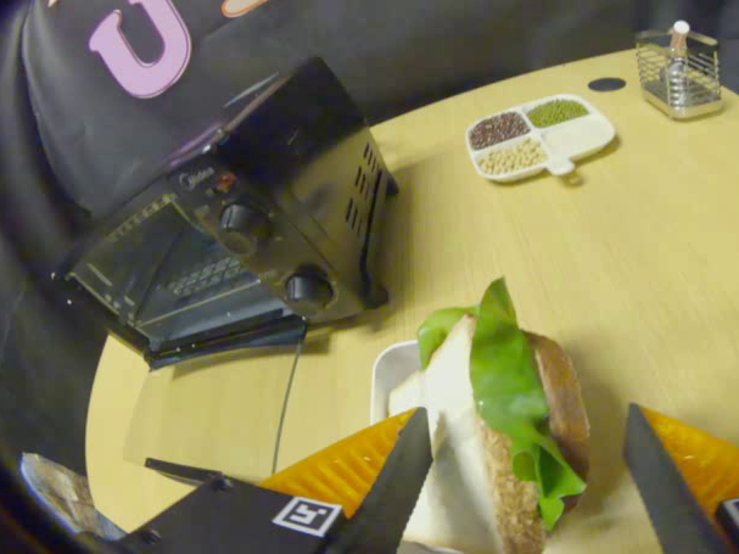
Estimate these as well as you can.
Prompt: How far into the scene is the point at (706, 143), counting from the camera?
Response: 255 millimeters.

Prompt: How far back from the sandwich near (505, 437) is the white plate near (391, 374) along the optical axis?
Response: 126 millimeters.

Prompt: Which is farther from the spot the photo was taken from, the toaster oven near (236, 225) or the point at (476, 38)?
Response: The point at (476, 38).

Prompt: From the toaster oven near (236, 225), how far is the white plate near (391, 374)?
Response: 141 millimeters.

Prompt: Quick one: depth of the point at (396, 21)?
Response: 515 millimeters.

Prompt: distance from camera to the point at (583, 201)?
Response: 293 millimeters.

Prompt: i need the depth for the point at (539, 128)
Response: 377 millimeters.

